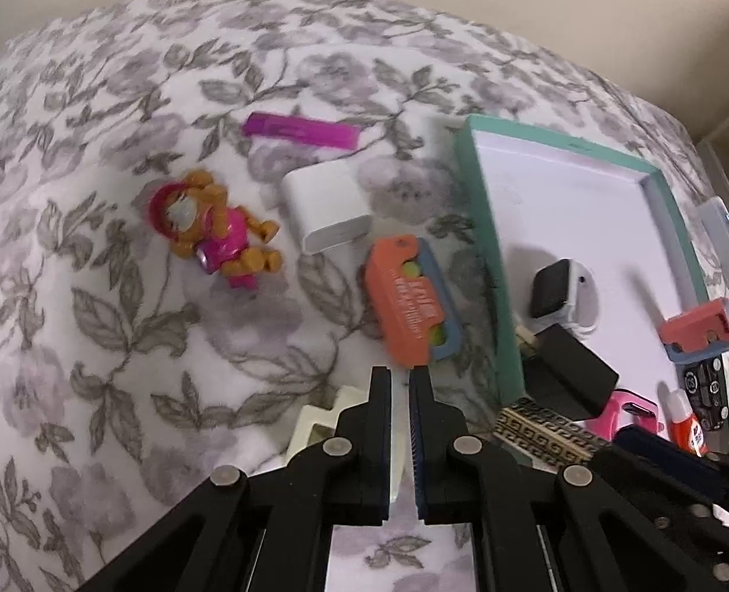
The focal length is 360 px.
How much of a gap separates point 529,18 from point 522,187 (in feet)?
0.97

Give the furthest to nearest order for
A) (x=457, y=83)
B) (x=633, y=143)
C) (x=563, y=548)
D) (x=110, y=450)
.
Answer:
(x=633, y=143), (x=457, y=83), (x=110, y=450), (x=563, y=548)

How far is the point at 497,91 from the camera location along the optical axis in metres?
0.28

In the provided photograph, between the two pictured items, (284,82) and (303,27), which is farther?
(303,27)

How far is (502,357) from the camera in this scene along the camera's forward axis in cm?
18.3

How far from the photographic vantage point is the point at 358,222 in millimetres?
191

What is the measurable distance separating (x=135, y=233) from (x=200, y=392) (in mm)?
107

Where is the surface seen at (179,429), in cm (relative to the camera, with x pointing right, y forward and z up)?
(-9.7, 15.9, -6.9)

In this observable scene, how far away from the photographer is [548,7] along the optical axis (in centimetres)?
29.6

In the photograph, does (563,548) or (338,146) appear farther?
(338,146)

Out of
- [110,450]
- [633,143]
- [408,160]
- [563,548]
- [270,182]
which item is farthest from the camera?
[633,143]

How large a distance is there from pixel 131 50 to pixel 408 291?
375 mm

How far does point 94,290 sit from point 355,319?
0.533ft

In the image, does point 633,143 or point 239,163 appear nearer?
point 239,163

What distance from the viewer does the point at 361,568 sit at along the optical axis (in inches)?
5.79

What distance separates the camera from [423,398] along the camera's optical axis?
99 millimetres

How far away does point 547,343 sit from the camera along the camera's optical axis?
161mm

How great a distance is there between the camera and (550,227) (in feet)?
0.76

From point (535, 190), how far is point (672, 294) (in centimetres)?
16.7

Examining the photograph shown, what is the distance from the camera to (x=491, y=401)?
0.614ft

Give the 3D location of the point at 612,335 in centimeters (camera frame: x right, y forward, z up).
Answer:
(17.5, 21.0, -2.9)

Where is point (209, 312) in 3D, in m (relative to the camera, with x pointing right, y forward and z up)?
(-0.084, 0.182, -0.009)

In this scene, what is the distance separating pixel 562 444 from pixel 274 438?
0.438 feet
